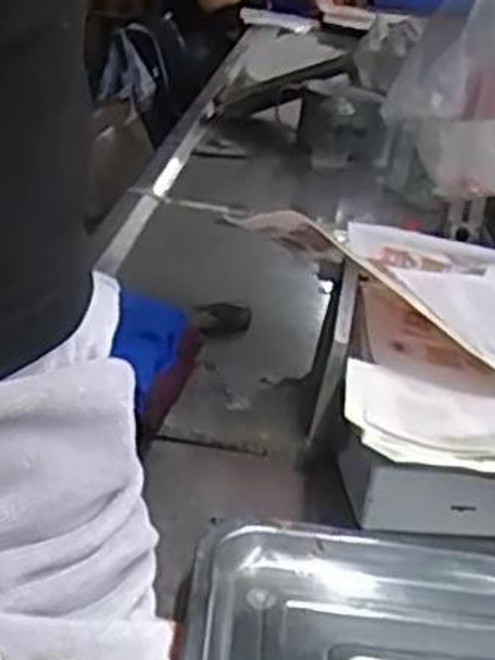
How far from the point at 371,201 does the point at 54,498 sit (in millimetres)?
1160

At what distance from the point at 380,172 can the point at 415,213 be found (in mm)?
122

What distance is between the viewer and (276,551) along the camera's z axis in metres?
0.52

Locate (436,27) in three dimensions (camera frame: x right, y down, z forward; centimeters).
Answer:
(19.1, -30.7, 94.2)

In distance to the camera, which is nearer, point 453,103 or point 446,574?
point 446,574

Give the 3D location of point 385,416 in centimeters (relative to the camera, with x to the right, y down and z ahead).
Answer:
(8.0, 5.0, 55.1)

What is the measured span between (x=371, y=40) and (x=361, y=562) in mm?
1855

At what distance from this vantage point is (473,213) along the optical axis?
1053 mm

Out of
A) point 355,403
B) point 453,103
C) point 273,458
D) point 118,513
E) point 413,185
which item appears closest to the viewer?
point 118,513

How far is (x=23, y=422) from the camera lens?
0.646 feet

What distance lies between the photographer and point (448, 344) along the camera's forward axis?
0.70 m

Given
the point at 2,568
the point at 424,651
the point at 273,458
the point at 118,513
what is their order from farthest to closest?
the point at 273,458 > the point at 424,651 > the point at 118,513 > the point at 2,568

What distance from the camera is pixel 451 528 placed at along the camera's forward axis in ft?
1.94

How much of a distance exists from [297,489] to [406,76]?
1.577 ft

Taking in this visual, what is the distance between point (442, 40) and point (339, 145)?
1.444ft

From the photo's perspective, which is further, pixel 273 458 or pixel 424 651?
pixel 273 458

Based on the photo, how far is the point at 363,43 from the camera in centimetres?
221.0

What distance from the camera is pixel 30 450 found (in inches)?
7.77

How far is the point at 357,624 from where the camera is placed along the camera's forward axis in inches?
19.44

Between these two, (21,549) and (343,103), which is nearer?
(21,549)

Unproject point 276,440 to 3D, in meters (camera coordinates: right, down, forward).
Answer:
(0.020, 0.074, 0.642)

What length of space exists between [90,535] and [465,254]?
2.332 feet

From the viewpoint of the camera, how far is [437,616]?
507mm
